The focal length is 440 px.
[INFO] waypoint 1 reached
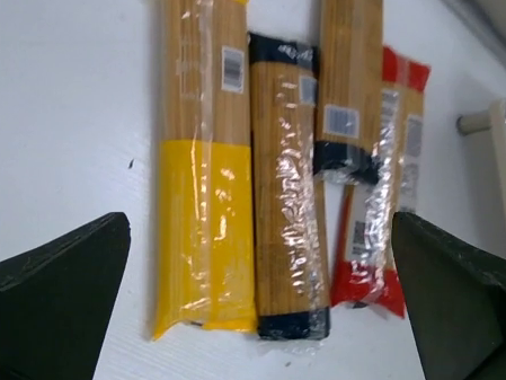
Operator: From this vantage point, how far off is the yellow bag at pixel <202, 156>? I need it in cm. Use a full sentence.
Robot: The yellow bag at pixel <202, 156> lies at roughly 36.1 cm from the camera.
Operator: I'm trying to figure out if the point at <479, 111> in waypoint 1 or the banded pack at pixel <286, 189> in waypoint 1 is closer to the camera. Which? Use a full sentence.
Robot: Of the point at <479, 111> in waypoint 1 and the banded pack at pixel <286, 189> in waypoint 1, the shallower in depth is the banded pack at pixel <286, 189> in waypoint 1.
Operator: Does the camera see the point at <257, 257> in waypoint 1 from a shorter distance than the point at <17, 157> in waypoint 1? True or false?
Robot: False.
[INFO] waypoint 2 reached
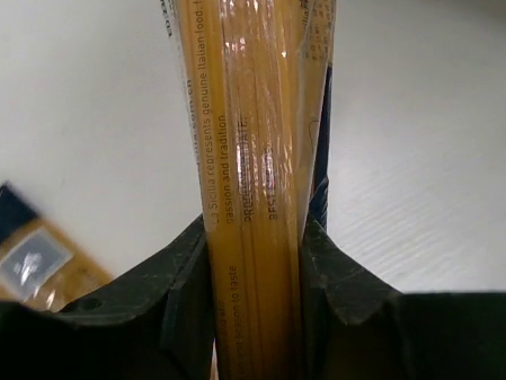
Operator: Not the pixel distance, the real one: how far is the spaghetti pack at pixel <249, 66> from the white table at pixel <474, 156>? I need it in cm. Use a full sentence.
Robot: The segment joining the spaghetti pack at pixel <249, 66> and the white table at pixel <474, 156> has a length of 21.4 cm.
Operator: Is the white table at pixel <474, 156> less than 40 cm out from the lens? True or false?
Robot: True.
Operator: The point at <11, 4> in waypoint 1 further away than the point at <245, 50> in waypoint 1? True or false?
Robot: False.
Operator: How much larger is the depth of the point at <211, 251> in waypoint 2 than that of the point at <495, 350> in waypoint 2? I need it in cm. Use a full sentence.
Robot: The point at <211, 251> in waypoint 2 is more remote from the camera than the point at <495, 350> in waypoint 2 by 7.9 cm.
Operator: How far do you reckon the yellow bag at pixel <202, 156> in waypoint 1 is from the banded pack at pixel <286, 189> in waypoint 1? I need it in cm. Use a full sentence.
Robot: The yellow bag at pixel <202, 156> in waypoint 1 and the banded pack at pixel <286, 189> in waypoint 1 are 8.4 cm apart.
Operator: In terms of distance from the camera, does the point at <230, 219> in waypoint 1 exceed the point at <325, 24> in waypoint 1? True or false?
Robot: False.
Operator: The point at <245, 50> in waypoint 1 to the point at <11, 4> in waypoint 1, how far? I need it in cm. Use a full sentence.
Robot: The segment joining the point at <245, 50> in waypoint 1 and the point at <11, 4> in waypoint 1 has a length of 18.5 cm.
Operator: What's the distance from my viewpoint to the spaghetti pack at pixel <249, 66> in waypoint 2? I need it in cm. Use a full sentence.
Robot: The spaghetti pack at pixel <249, 66> in waypoint 2 lies at roughly 10.5 cm from the camera.
